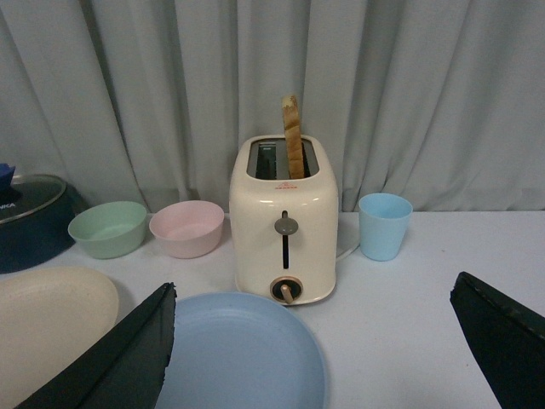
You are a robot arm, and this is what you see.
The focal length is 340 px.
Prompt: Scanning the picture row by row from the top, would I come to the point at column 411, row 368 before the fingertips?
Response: no

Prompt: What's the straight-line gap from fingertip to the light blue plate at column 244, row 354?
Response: roughly 31.1 centimetres

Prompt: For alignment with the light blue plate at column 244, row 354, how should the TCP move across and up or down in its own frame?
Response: 4.0 centimetres to the left / 25.8 centimetres down

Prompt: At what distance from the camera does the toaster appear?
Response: roughly 35.8 centimetres

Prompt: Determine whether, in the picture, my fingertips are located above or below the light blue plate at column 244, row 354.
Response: above

